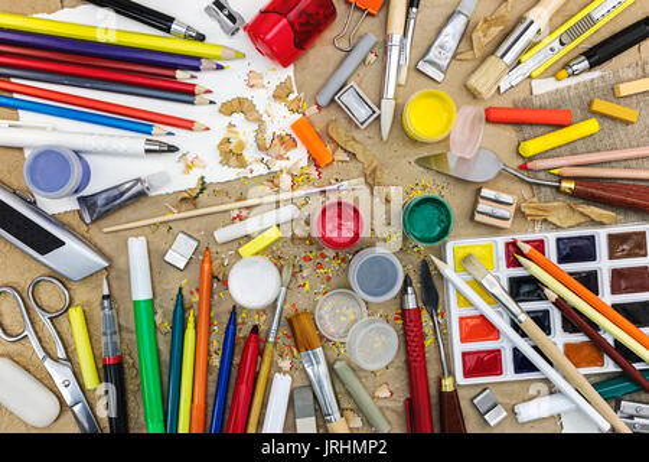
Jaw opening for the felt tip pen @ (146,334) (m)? Around 0.011 meters across.
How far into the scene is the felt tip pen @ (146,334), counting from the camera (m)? It's 0.374 meters away.
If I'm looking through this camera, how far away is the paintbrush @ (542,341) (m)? The paintbrush @ (542,341) sits about 0.369 meters away.
